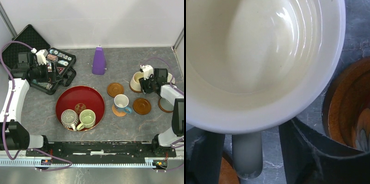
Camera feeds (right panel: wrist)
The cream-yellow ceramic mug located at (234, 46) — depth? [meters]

0.12 m

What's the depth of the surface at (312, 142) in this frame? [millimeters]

85 mm

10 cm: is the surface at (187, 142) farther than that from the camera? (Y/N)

N

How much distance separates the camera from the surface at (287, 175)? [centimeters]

12 cm

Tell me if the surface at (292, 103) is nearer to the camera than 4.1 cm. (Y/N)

N

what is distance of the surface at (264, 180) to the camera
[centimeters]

20 cm

